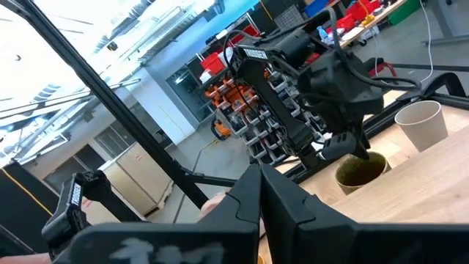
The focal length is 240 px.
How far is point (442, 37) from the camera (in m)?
2.702
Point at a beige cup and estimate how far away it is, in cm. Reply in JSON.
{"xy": [423, 122], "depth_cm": 47.9}
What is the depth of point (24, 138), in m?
4.286
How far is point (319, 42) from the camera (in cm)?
41.0
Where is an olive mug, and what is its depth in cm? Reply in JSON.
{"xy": [360, 170], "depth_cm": 48.6}
